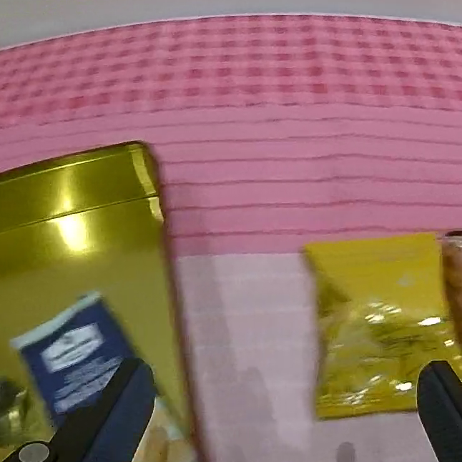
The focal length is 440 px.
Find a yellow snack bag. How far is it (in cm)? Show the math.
Location: (382, 313)
Opposite edges: (319, 331), (449, 318)
Apparent span = sqrt((449 - 319)**2 + (331 - 318)**2) = 131 px
True span ~ 6.4 cm
Distance from the camera = focal length * true span / apparent span = 440 * 6.4 / 131 = 21.5 cm
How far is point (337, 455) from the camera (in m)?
0.185
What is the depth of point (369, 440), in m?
0.188
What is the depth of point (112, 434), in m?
0.081
